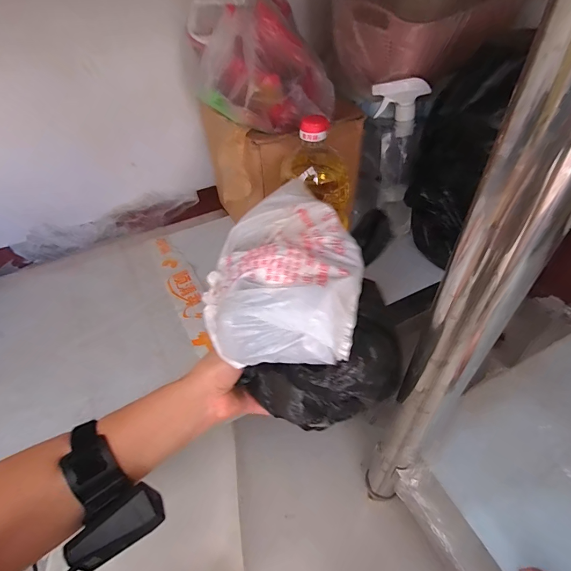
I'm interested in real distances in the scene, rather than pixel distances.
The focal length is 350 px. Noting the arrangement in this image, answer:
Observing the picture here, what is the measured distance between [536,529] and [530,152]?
0.434m

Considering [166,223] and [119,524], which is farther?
[166,223]

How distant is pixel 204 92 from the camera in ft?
1.577

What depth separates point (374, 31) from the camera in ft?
1.710

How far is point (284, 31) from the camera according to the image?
1.580ft

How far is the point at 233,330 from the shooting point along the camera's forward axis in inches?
11.42

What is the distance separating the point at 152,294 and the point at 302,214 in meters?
0.382

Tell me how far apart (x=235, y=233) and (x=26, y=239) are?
62.0 cm

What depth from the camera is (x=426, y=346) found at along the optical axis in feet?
0.899

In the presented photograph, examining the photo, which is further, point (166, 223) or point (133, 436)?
point (166, 223)

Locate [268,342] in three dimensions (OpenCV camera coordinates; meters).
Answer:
(-0.015, 0.050, 0.305)

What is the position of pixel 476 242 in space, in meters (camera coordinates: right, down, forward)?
(0.106, -0.024, 0.196)

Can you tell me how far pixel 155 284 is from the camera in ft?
2.128

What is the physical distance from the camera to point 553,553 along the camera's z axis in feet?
1.217

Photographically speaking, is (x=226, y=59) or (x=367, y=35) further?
(x=367, y=35)

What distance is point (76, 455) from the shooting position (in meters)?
0.288

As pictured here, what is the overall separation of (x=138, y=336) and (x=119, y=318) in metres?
0.057

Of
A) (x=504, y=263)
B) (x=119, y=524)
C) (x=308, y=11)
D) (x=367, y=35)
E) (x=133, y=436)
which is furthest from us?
(x=308, y=11)

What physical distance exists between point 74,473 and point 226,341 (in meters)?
0.159

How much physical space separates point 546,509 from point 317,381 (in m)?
0.321

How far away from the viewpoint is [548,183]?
0.156m

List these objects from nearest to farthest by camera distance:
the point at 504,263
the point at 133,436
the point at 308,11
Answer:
the point at 504,263 → the point at 133,436 → the point at 308,11

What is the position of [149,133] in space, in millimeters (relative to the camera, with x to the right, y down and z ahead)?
(-299, -334, 773)
